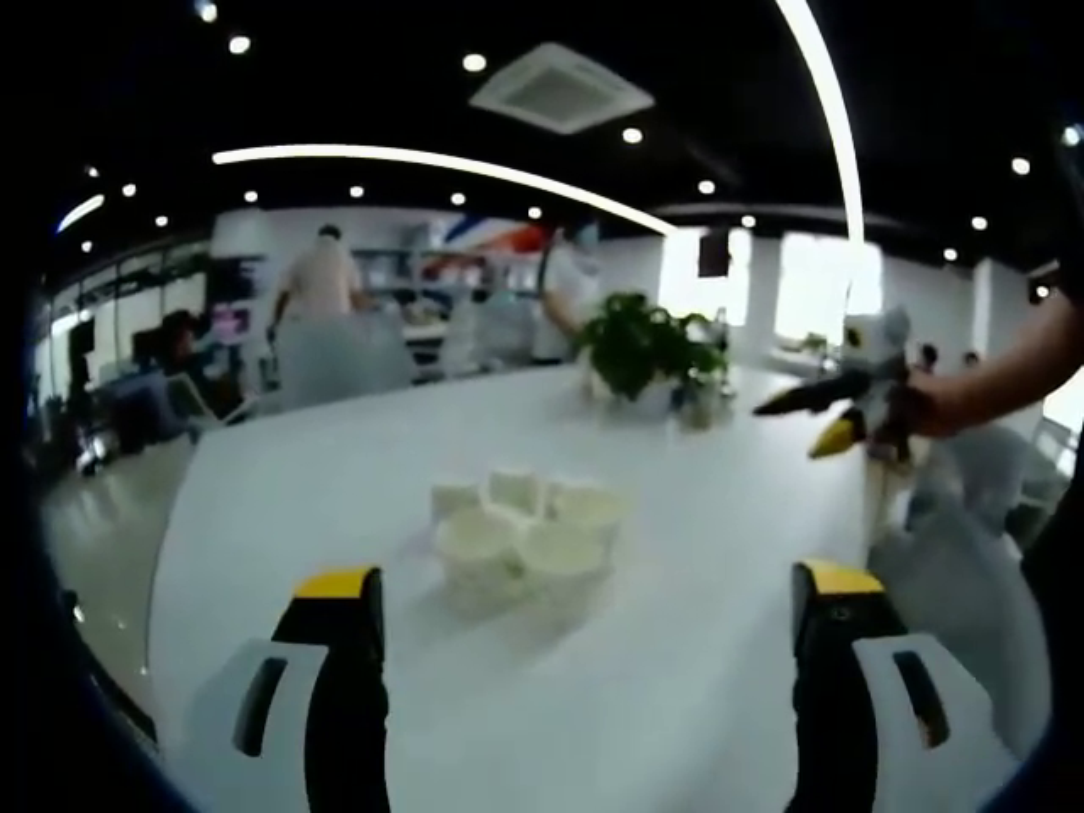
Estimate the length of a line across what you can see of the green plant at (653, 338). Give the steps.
Actual size ≈ 29.6 cm
Endpoints: (594, 368), (700, 315)
Size in pixels = √((700 − 594)² + (368 − 315)²) = 119 px
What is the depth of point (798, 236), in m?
4.038
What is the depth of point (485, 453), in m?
0.654
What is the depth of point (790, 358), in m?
2.903
